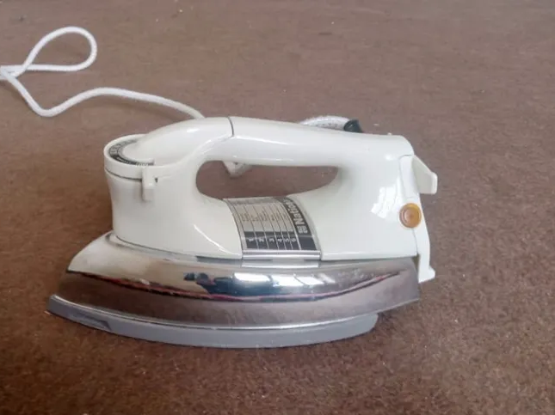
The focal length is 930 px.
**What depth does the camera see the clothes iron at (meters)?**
0.57 m

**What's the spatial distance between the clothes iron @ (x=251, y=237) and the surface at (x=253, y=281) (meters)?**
0.03 m

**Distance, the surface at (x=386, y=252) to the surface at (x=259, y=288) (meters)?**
0.08 m

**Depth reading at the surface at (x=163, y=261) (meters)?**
0.56 m

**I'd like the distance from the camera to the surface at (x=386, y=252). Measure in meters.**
0.57 m

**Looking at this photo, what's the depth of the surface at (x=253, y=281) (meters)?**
0.56 m

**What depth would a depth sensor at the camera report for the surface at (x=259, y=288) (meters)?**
0.56 m

